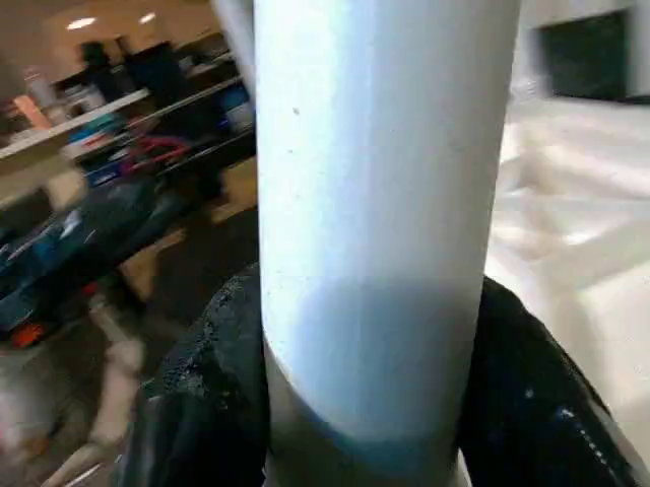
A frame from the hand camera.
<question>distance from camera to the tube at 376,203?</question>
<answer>0.057 meters</answer>
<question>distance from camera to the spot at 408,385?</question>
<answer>0.066 meters</answer>
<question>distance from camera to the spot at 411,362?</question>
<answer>0.065 meters</answer>
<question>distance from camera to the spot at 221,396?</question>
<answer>0.063 meters</answer>
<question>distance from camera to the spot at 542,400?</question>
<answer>0.063 meters</answer>
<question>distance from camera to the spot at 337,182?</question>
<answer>0.057 meters</answer>
